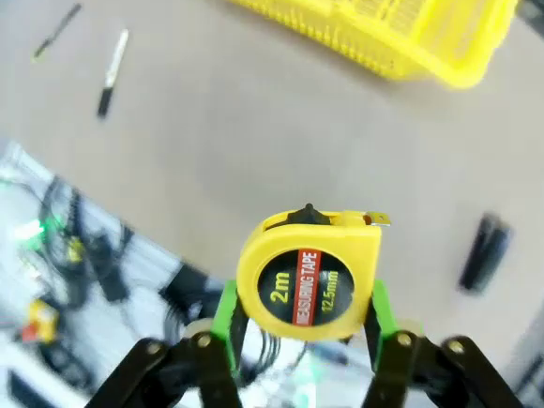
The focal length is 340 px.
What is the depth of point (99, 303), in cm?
63.0
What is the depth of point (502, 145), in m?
0.46
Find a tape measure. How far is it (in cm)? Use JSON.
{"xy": [307, 266], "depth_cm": 11.9}
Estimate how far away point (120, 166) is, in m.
0.46
